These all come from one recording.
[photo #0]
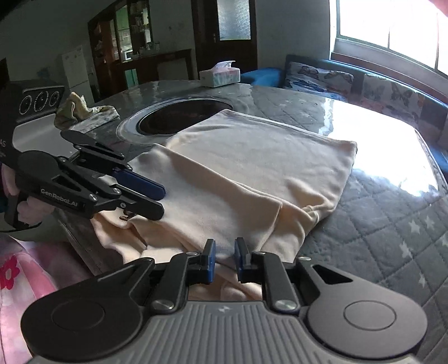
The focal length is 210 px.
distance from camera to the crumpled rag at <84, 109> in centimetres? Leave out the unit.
53

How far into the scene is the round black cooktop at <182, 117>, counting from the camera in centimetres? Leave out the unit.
46

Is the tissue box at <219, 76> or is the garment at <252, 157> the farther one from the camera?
tissue box

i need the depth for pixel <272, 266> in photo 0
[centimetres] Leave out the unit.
8

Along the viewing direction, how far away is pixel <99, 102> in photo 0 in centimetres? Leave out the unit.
75

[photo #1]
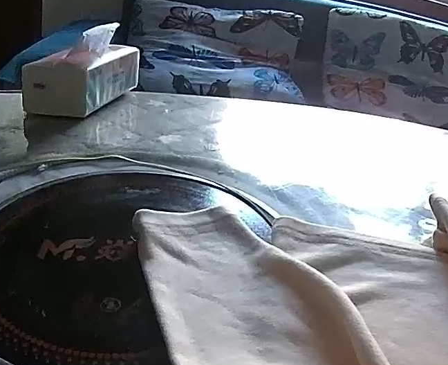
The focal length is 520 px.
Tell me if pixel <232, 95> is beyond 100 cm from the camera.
Yes

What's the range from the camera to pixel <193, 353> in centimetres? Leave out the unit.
24

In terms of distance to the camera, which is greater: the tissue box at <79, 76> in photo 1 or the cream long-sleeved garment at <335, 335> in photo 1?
tissue box

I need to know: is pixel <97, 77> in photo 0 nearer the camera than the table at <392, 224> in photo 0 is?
No

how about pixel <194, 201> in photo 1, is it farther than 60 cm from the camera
No

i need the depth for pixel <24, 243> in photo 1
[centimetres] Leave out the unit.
33

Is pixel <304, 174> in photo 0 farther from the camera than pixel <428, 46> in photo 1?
No

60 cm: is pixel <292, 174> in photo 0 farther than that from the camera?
No

